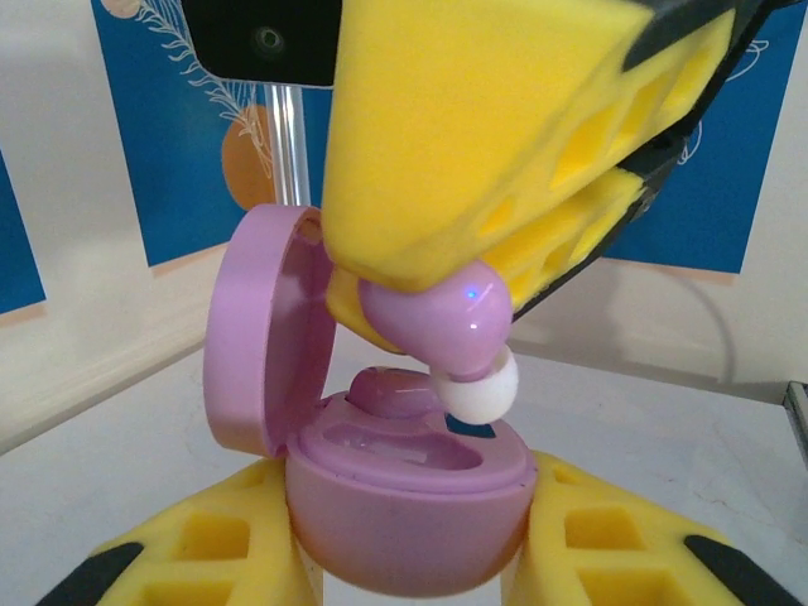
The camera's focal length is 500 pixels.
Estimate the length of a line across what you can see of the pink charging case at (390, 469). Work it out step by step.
True size ≈ 5.4 cm
Endpoints: (218, 277), (488, 579)
Size in pixels = √((488 - 218)² + (579 - 277)²) = 405 px
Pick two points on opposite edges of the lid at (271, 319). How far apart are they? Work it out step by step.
True size ≈ 3.6 cm
Endpoints: (256, 453), (285, 206)
Size in pixels = √((285 - 256)² + (453 - 206)²) = 249 px
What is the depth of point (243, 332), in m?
0.062
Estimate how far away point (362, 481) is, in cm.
6.3
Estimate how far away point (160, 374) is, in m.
0.634
